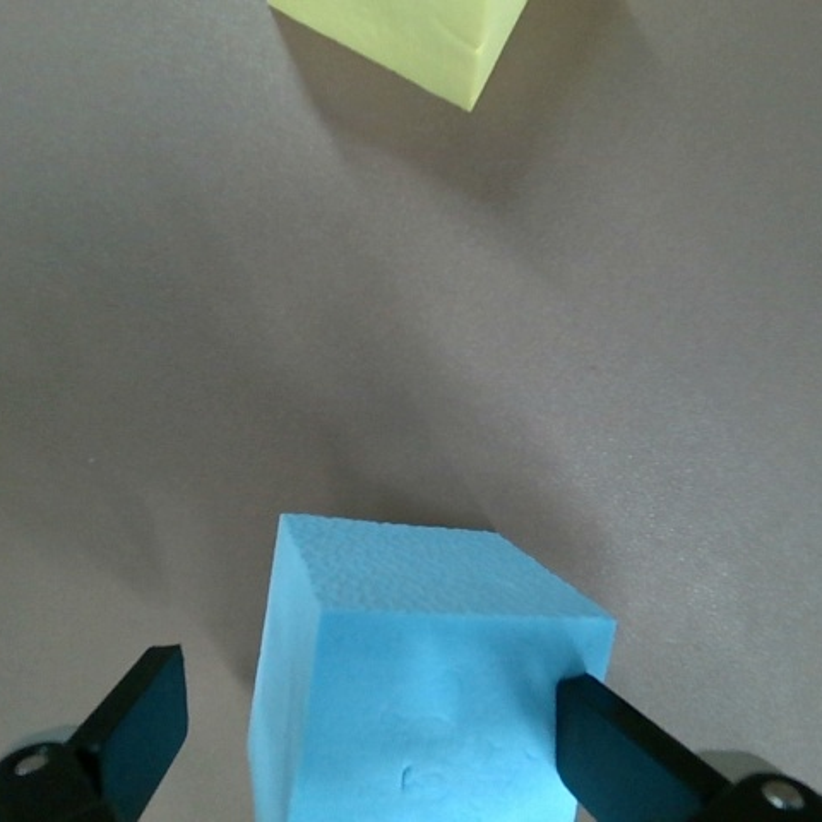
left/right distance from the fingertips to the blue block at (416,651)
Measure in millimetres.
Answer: right 9
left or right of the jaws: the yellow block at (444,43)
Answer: right
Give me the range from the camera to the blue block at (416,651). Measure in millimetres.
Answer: 123
